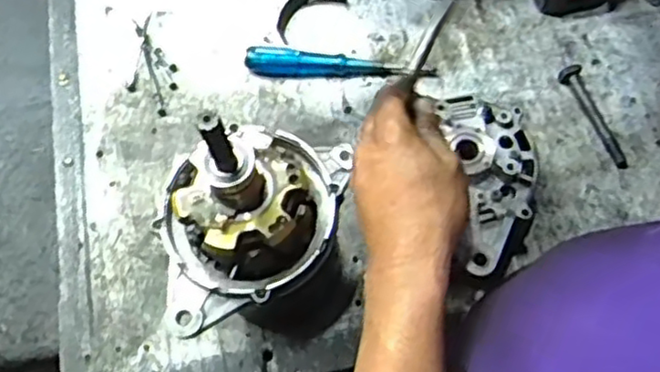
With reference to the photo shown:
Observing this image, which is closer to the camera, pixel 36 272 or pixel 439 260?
pixel 439 260

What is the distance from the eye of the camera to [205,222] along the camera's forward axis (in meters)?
0.454

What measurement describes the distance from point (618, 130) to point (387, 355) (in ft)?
1.314

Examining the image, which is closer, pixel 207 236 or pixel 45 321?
pixel 207 236

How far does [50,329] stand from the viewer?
661mm

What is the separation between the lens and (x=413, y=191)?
434mm

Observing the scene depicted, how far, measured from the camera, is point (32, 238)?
694 mm

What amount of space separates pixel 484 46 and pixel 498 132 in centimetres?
17.8

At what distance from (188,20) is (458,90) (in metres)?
0.307

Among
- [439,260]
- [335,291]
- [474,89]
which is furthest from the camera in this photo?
[474,89]

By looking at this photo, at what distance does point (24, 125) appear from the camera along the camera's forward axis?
29.60 inches

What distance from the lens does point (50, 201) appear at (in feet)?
2.314

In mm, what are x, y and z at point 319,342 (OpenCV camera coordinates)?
(-9, 141, 610)

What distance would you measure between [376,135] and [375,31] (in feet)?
1.023

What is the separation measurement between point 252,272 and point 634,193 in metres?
0.383

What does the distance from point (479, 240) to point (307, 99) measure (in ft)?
0.851

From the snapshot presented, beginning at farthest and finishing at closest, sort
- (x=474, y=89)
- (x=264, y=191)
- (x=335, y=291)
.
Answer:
1. (x=474, y=89)
2. (x=335, y=291)
3. (x=264, y=191)

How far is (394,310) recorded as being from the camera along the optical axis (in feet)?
1.367

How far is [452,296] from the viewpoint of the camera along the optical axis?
62.2cm

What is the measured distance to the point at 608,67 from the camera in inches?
27.70

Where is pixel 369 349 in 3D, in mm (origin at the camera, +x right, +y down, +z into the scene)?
(25, 101, 418)

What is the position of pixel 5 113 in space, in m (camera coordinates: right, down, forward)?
(-0.365, -0.081, 0.758)
